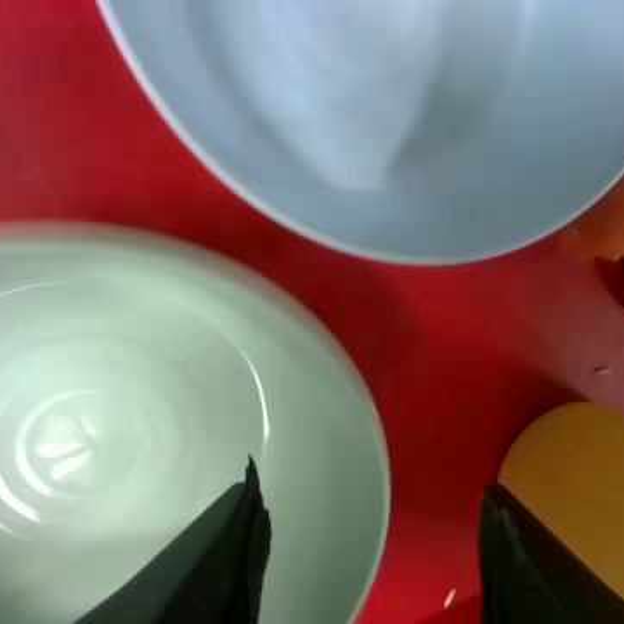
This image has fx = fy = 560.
Along the gripper's pointing direction, the bowl located at <66, 366> lies ahead of the fingertips by 4 centimeters.
Centering the claw on the bowl located at <66, 366> means moving it 7 centimeters left and 0 centimeters up.
